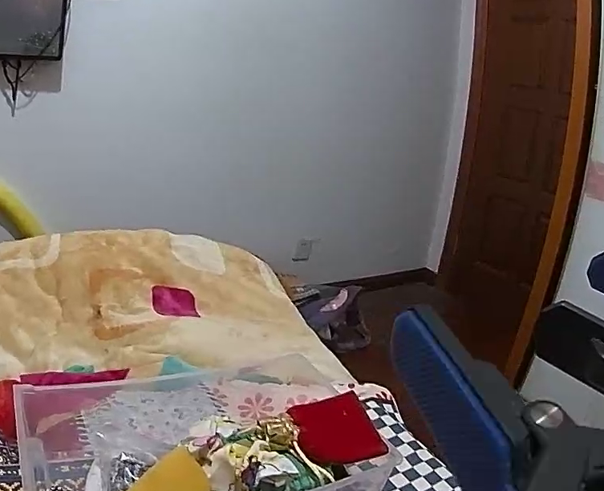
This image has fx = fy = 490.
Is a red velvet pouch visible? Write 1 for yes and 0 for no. 1
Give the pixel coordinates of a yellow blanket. (126, 294)
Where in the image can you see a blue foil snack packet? Not in this picture
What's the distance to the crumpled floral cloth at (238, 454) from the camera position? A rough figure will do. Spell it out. Thirty centimetres
